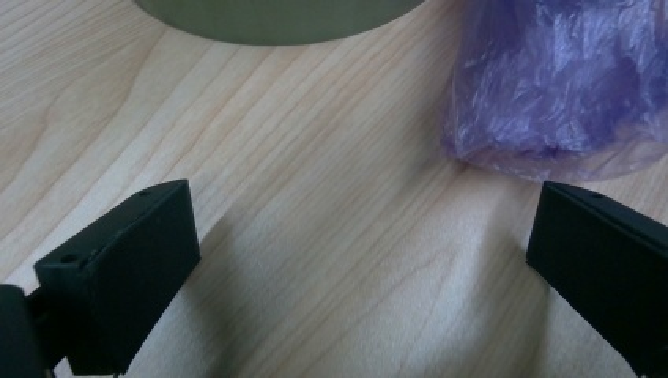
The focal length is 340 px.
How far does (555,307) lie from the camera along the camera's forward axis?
92 millimetres

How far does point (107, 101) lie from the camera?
11.8 cm

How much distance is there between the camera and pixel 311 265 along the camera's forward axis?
9.6 centimetres

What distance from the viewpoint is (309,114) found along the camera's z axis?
0.380 feet

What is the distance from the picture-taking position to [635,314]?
0.061 m

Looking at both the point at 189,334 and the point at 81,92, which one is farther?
the point at 81,92

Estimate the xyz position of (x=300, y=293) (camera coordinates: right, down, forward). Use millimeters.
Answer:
(-9, 28, 93)

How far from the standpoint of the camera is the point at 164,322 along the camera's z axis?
0.090 metres

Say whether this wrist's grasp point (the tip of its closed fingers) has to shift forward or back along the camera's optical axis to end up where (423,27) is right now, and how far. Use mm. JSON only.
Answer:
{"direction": "forward", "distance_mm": 22}

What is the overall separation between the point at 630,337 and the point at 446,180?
57mm

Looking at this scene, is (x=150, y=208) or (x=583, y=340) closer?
(x=150, y=208)

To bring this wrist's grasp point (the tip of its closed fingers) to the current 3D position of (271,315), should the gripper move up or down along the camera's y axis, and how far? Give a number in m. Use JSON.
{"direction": "down", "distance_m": 0.032}

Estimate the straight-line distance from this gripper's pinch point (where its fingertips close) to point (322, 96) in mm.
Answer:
38

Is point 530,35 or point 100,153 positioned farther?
point 100,153

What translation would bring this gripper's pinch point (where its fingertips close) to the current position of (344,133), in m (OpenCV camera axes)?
(-0.007, -0.020, 0.001)

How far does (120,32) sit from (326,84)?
8.4cm

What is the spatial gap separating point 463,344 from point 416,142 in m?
0.061

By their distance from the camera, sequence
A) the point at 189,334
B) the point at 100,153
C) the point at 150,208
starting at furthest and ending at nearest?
1. the point at 100,153
2. the point at 189,334
3. the point at 150,208

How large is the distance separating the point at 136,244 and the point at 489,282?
0.087 metres

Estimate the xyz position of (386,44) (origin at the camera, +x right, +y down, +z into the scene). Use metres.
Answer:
(0.020, -0.055, 0.129)

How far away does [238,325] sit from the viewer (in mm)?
89

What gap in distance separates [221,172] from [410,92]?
0.070 metres

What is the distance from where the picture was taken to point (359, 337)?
8.8 centimetres

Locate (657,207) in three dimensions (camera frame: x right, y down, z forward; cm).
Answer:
(9.9, 0.5, 10.4)

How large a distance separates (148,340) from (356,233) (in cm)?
6.2

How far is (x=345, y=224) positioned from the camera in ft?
0.330

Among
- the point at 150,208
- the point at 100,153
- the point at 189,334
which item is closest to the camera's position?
the point at 150,208
